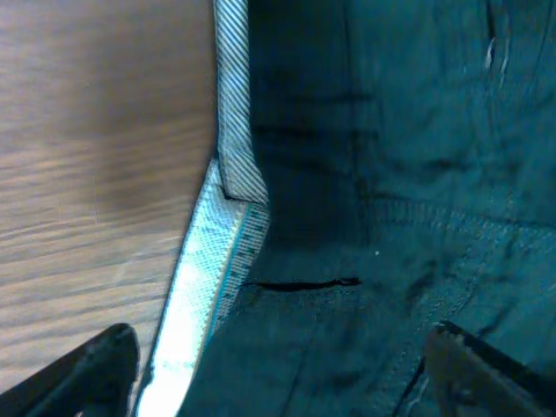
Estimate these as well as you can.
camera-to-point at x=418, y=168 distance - 7 in
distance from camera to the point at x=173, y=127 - 6 in
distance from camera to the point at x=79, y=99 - 6 in
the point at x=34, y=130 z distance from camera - 6 in
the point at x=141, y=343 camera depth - 7 in
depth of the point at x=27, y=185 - 6 in
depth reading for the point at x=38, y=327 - 7 in
